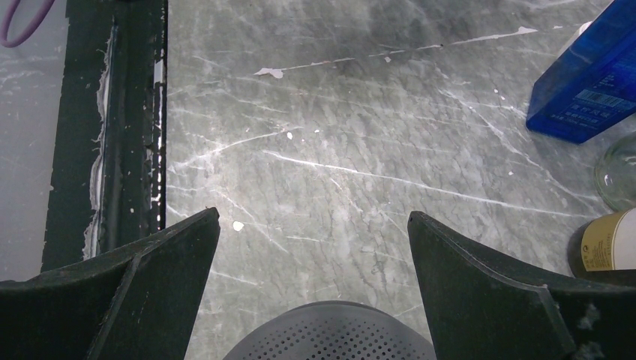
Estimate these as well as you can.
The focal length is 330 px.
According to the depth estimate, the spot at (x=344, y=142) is 34 centimeters from the camera.
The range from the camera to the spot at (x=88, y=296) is 7 centimeters.
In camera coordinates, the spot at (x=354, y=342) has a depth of 22 centimeters.
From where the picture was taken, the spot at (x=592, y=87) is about 26 centimeters away.
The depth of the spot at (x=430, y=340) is 28 centimeters.
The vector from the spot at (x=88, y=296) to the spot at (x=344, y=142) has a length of 29 centimeters.
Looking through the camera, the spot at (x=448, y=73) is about 36 centimeters away.
